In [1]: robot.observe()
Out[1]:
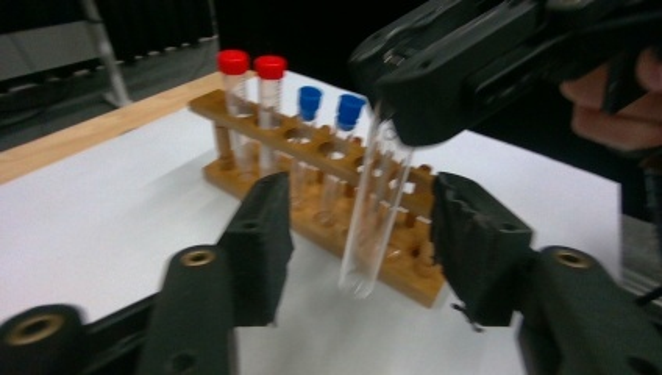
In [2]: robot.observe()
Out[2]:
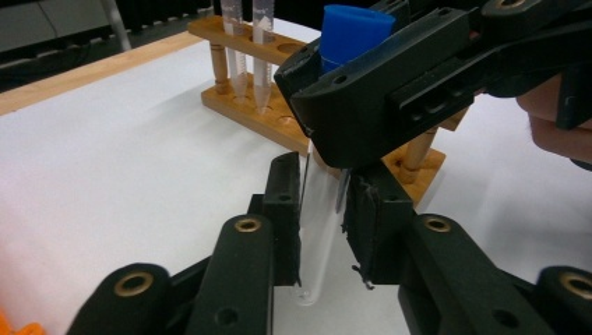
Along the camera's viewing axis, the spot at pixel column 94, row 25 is 146 centimetres out.
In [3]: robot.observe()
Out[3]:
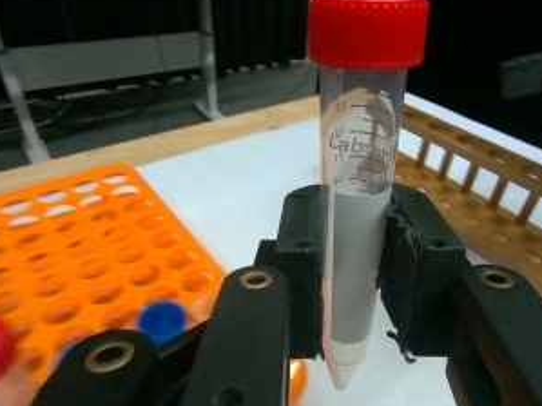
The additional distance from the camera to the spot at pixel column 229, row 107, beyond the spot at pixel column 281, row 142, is 155 centimetres.
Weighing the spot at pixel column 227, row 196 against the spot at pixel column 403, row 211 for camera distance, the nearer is the spot at pixel column 403, row 211.
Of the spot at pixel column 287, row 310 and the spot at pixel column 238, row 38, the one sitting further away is the spot at pixel column 238, row 38.
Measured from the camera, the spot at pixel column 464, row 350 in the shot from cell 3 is 7 centimetres away.
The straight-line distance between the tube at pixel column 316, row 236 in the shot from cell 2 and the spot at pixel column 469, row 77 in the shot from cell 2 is 6 centimetres.
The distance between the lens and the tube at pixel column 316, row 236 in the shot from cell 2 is 9 centimetres.
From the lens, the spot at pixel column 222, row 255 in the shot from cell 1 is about 7 centimetres away.
